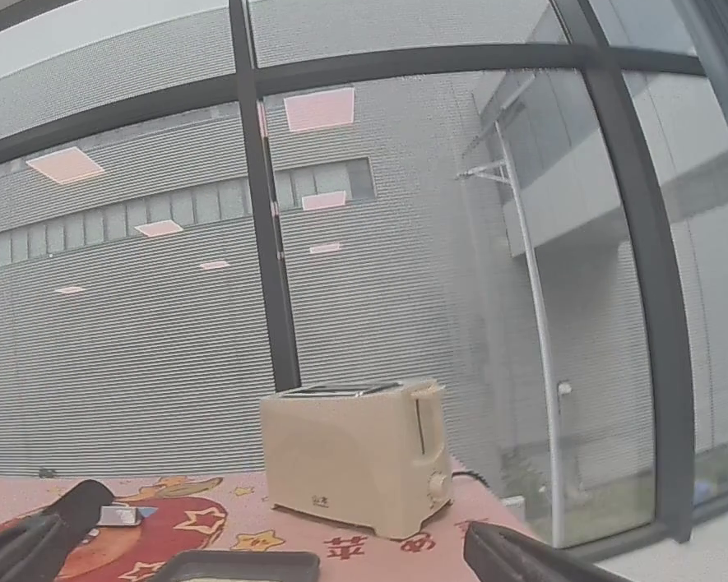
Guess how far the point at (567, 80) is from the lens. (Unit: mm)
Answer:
Around 1640 millimeters.
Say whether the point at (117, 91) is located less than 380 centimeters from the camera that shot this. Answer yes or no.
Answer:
Yes.
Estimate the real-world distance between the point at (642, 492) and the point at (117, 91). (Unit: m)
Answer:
Around 2.690 meters.
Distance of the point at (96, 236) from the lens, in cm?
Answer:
Around 145.5 centimeters.
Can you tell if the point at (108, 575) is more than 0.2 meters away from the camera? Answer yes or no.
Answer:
Yes.
